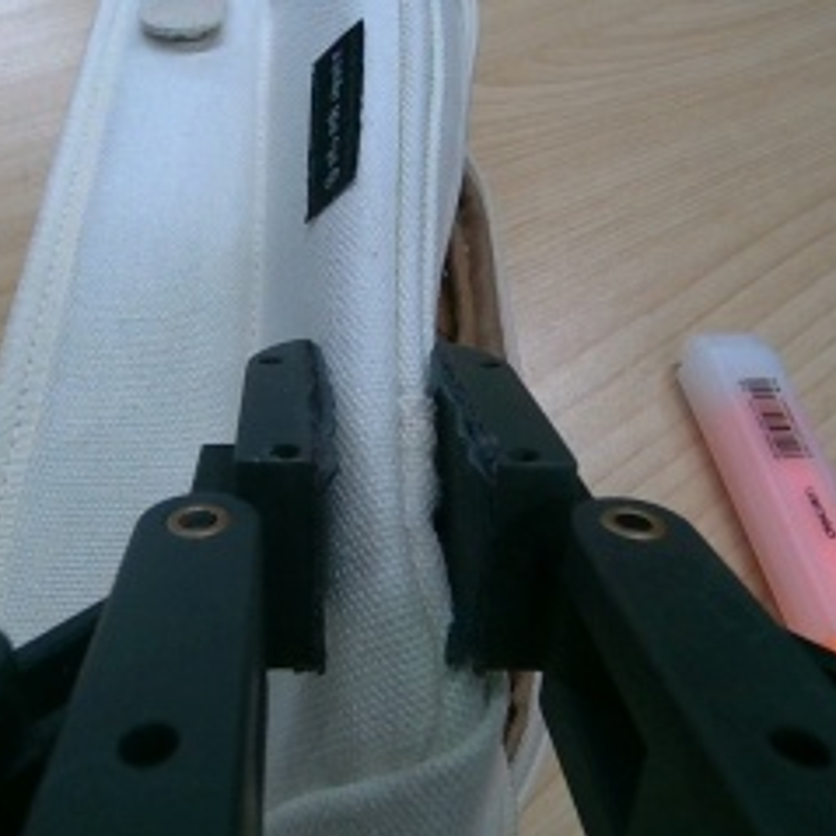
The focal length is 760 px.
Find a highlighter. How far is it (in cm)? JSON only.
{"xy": [792, 508], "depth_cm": 17.4}
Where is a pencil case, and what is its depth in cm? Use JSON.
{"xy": [162, 299], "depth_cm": 19.4}
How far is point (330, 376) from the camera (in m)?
0.117
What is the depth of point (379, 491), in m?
0.100
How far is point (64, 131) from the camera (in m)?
0.218
